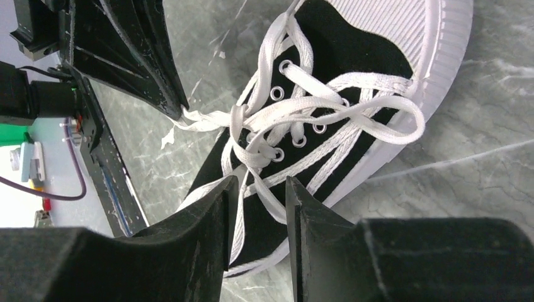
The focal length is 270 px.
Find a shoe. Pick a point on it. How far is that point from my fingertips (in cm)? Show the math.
Where the fingertips would meet: pixel (261, 184), depth: about 14.9 cm
Shoe: pixel (340, 100), depth: about 13.7 cm
Forward = object depth - fingertip depth = 13.7 - 14.9 = -1.2 cm
Right of the fingertips: about 4.0 cm
Down from the fingertips: about -4.3 cm
Straight-line distance = sqrt(forward^2 + right^2 + down^2) = sqrt((-1.2)^2 + 4.0^2 + (-4.3)^2) = 6.0 cm
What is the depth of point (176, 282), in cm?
6.3
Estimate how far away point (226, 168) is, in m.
0.166
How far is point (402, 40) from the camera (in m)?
0.121
